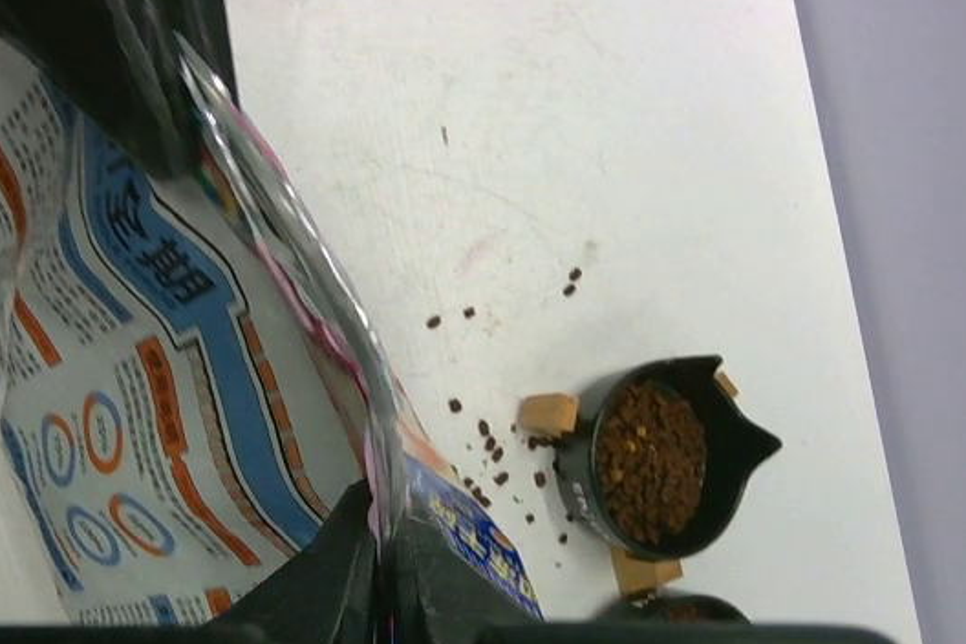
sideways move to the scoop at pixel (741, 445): 8.9 inches to the right
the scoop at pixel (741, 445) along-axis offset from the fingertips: 8.2 inches
